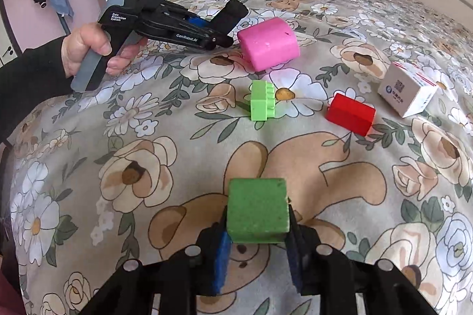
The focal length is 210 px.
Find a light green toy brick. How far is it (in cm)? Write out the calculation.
Position in the image: (261, 105)
Edge pixels: (249, 100), (275, 100)
Apparent span = 275 - 249 = 26 px
Actual span ≈ 2.3 cm
Distance from the camera = focal length · actual span / apparent span = 210 · 2.3 / 26 = 18.6 cm
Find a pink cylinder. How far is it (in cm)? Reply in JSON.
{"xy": [267, 43], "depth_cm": 19.1}
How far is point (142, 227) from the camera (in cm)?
11.8
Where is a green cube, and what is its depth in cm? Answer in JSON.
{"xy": [257, 209], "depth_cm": 9.9}
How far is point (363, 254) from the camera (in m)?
0.11
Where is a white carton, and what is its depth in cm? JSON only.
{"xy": [407, 88], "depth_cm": 15.5}
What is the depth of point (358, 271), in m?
0.07
